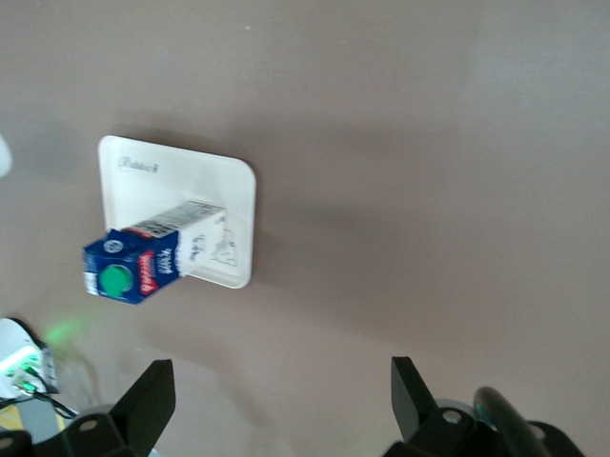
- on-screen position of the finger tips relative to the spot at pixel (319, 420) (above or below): above
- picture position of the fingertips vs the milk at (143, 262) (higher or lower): lower
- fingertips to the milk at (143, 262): 343 millimetres
